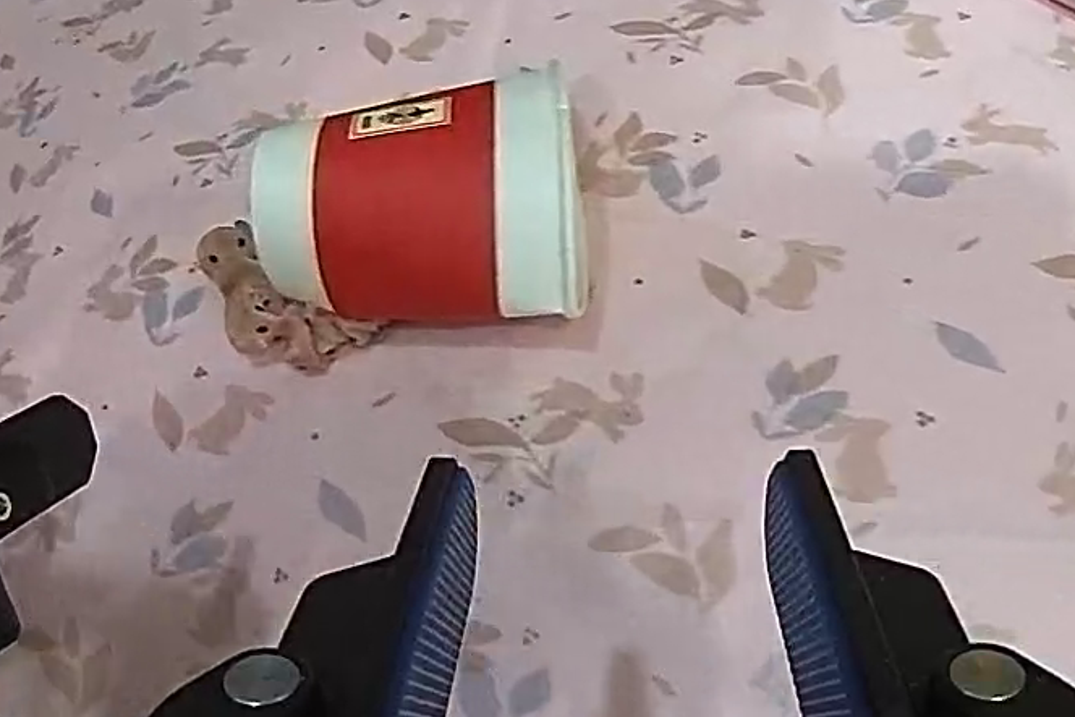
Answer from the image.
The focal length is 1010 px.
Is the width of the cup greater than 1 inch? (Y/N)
Y

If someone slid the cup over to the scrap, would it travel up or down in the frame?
down

